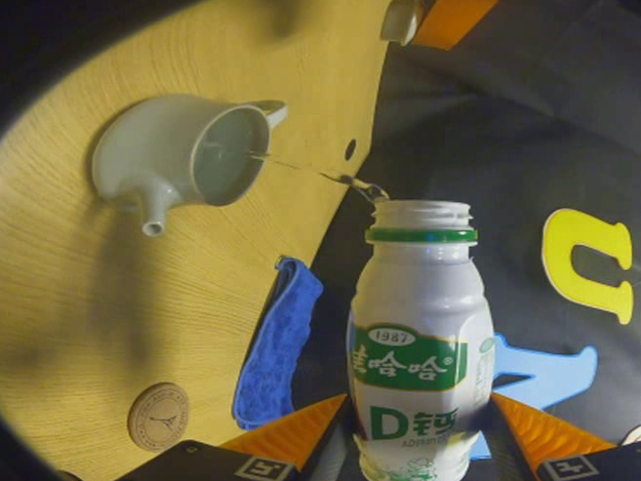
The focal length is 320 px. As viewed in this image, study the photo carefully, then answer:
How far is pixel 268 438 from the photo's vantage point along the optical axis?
0.091m

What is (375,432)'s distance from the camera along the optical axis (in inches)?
4.04

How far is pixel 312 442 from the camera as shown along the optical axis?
8.8cm

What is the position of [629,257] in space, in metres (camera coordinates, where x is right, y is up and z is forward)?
(0.698, 0.007, 0.491)

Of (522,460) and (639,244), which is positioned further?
(639,244)

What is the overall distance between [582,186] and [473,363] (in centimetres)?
76.2

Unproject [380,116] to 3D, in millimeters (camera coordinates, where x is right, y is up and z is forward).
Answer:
(125, 358, 749)

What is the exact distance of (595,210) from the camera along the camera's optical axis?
1.821 feet

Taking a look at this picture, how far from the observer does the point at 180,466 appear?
0.207ft

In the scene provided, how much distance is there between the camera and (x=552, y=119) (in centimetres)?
61.9

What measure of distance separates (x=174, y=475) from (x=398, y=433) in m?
0.083

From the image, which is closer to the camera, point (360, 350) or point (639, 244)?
point (360, 350)

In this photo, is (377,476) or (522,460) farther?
(377,476)

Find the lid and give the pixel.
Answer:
(402, 18)

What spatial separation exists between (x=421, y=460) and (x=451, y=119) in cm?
79.8

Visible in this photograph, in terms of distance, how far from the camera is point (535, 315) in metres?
0.494

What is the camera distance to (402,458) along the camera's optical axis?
0.311 feet

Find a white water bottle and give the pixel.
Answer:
(420, 347)

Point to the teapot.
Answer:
[180,157]

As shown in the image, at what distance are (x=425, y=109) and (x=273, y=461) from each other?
0.835 metres
